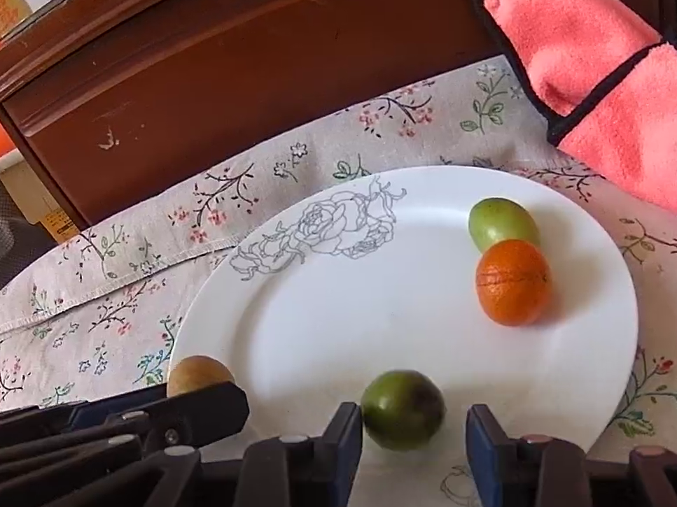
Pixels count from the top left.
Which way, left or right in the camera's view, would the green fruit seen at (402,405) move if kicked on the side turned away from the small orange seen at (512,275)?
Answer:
Right.
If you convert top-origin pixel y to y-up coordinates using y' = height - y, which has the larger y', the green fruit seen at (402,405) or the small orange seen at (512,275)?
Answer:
The small orange.
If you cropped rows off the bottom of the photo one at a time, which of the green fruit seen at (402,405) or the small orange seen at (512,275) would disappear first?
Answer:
The green fruit.
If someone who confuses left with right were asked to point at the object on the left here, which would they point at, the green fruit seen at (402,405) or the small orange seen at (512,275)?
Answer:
The small orange.
